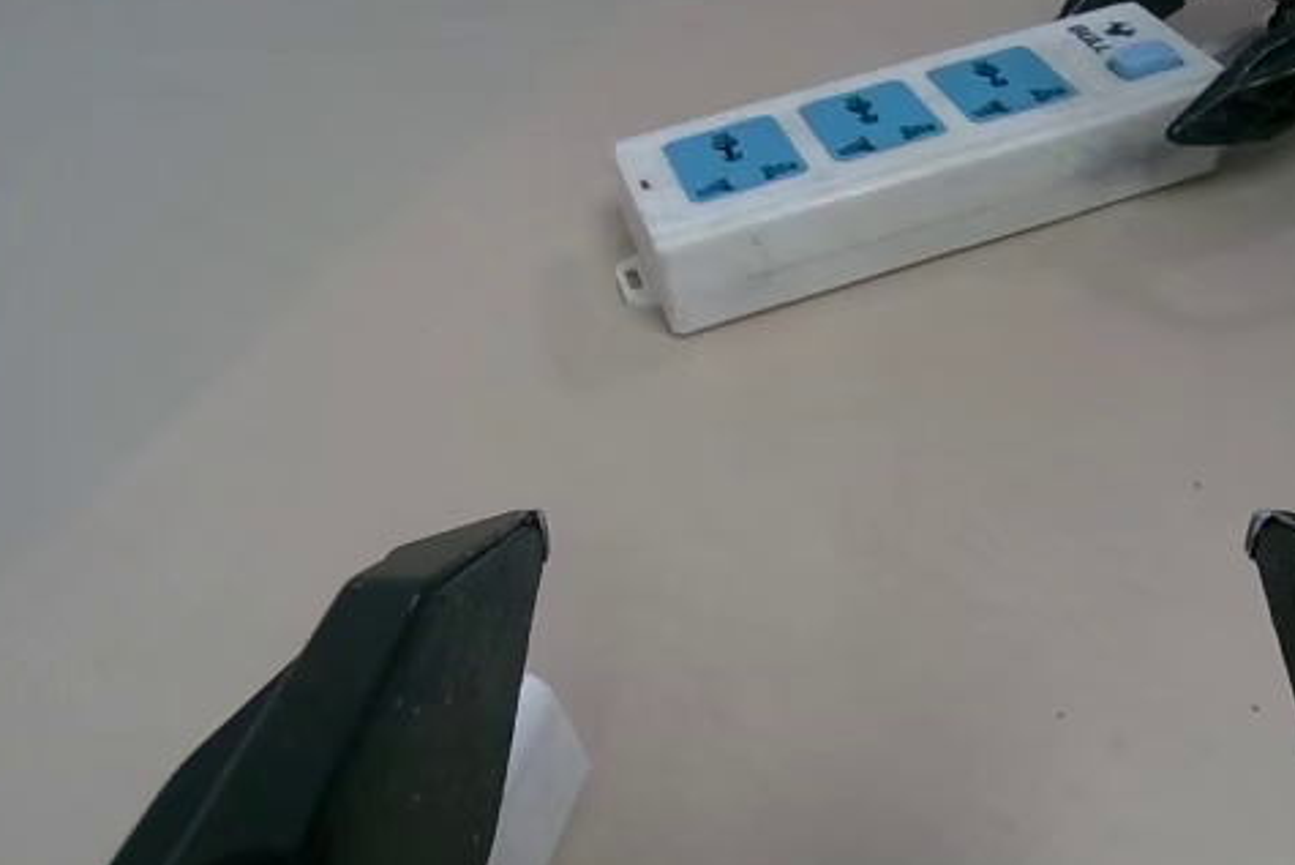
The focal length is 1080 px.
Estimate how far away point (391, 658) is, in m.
0.07
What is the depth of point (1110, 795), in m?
0.21
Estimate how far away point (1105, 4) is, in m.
0.34
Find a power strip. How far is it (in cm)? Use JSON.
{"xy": [775, 203], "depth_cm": 28.2}
